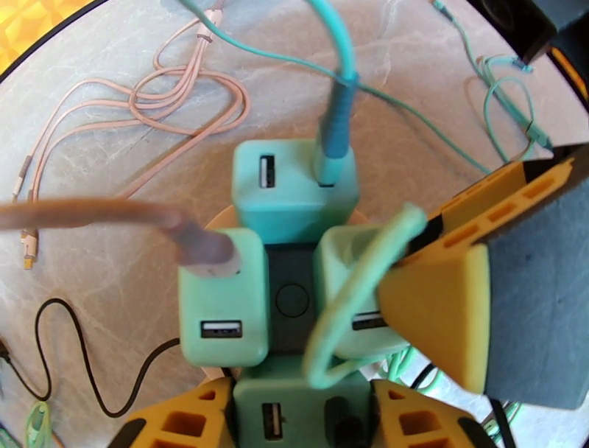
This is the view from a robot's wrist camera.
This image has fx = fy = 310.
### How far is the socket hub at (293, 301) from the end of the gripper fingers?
Around 1.2 inches to the socket hub at (293, 301).

